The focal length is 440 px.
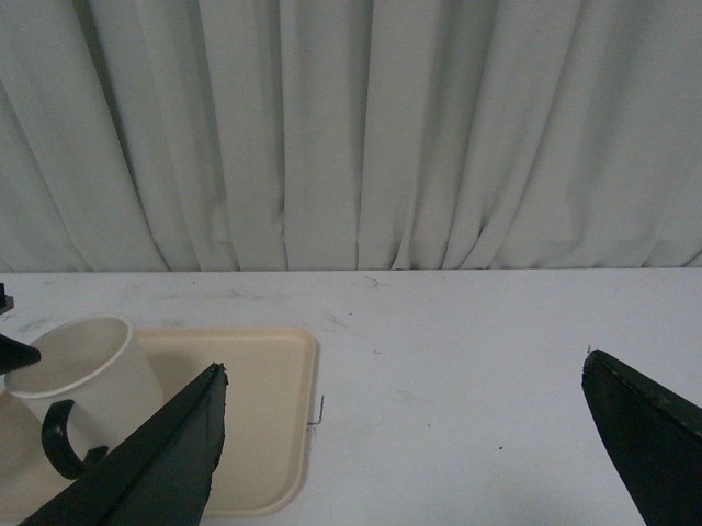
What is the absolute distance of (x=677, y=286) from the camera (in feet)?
1.95

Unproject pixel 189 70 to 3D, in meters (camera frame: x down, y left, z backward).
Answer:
(-0.214, 0.176, -0.469)

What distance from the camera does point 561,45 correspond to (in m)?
0.44

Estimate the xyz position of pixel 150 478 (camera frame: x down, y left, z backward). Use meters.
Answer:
(0.035, 0.033, -0.072)

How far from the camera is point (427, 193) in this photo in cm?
55.7

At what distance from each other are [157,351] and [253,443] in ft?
0.60

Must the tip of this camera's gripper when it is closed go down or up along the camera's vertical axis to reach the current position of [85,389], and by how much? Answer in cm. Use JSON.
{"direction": "down", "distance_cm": 6.3}

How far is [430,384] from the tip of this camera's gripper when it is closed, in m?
0.37

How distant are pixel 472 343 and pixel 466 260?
160 millimetres

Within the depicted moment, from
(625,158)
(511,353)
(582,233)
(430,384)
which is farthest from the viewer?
(582,233)

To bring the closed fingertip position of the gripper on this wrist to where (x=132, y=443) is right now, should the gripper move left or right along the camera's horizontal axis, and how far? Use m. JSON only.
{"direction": "left", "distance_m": 0.046}

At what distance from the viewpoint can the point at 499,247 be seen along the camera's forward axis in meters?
0.60

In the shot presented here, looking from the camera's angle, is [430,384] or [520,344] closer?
[430,384]

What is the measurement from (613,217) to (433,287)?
252 millimetres

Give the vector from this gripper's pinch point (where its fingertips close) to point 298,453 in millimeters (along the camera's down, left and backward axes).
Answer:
(135, 53, -271)

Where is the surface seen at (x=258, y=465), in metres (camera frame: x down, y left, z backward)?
(0.165, 0.079, -0.365)

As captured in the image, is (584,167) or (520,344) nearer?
(520,344)

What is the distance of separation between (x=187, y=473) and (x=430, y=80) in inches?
18.26

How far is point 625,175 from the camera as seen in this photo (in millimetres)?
532

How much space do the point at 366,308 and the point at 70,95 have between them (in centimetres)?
41.8

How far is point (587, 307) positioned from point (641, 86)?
0.867 ft

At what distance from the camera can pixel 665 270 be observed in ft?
2.07

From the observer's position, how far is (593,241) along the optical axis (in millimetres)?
597

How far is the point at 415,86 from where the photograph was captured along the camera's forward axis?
0.46 metres

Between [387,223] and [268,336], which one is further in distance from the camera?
[387,223]

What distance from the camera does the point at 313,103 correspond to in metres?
0.49

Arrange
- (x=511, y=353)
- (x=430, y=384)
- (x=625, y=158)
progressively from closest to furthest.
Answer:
(x=430, y=384) < (x=511, y=353) < (x=625, y=158)
